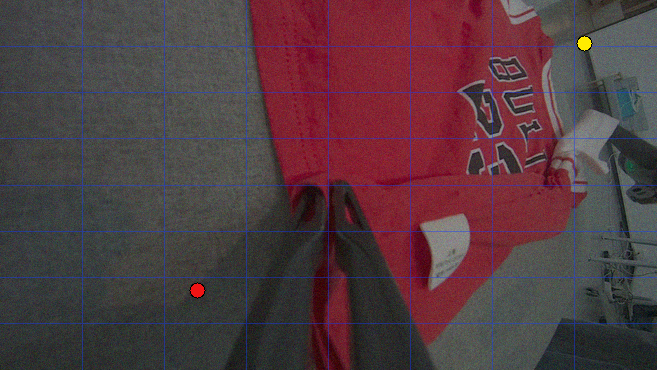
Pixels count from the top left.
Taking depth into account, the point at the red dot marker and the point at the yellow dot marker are 432.5 cm apart.
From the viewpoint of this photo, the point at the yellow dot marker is 292.3 cm away.
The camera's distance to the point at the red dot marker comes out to 8.0 cm.
